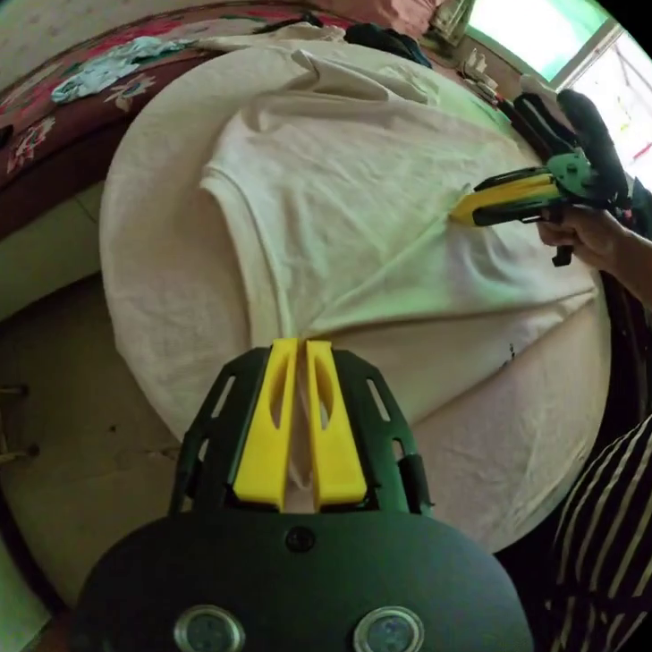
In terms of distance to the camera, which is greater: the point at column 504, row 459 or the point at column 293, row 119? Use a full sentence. Of the point at column 504, row 459 and the point at column 293, row 119, the one farther from the camera is the point at column 293, row 119.
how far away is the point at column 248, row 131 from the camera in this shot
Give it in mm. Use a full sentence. The camera sees the point at column 248, row 131 at a depth of 215 mm.
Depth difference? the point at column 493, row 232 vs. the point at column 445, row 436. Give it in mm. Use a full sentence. The extra depth of the point at column 493, row 232 over the point at column 445, row 436 is 59 mm.
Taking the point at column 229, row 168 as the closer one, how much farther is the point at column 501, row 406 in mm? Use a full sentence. Depth-wise, the point at column 501, row 406 exceeds the point at column 229, row 168 by 40 mm.
